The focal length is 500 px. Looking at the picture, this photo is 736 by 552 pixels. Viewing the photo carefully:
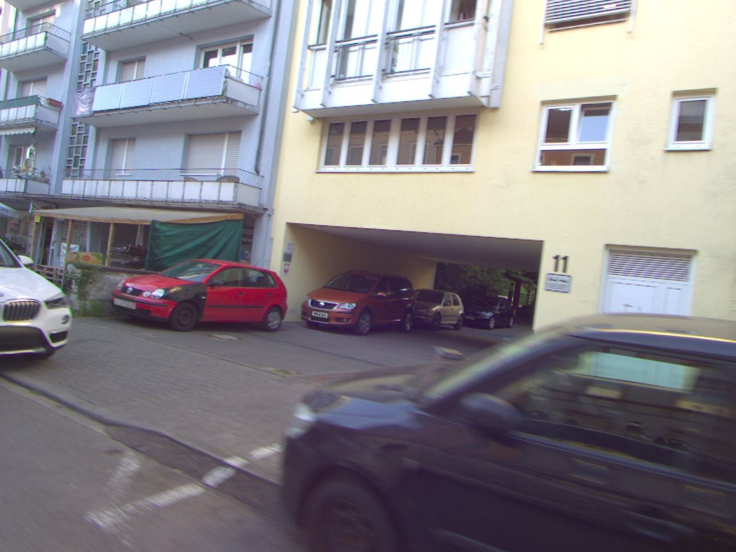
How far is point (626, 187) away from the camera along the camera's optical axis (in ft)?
29.8

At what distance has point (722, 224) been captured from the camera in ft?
26.9

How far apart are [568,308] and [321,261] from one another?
7.80m

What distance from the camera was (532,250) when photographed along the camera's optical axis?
1182 centimetres

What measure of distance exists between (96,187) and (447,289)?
14.4 m

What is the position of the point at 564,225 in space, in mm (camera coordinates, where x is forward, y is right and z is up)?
(9622, 3875, 964)

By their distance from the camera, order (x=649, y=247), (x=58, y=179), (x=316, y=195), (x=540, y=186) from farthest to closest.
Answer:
(x=58, y=179), (x=316, y=195), (x=540, y=186), (x=649, y=247)

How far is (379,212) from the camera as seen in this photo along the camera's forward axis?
476 inches

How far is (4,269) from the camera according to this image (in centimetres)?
638

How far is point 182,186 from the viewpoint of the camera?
14.7m

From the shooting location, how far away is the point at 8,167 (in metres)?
23.4

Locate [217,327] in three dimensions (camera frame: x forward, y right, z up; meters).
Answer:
(11.76, -3.48, -1.16)

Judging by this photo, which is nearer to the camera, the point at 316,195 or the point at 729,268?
the point at 729,268

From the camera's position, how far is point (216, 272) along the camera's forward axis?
10.6 meters

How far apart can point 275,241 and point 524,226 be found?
6871mm

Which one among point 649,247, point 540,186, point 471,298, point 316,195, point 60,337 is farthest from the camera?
point 471,298

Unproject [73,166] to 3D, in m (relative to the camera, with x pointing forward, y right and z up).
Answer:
(20.50, -11.65, 4.17)

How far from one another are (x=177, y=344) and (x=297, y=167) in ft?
21.9

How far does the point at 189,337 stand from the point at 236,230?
4884 mm

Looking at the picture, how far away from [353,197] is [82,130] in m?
13.8

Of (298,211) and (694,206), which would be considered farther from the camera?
(298,211)

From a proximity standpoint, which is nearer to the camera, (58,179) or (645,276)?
(645,276)

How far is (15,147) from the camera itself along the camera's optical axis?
2351cm
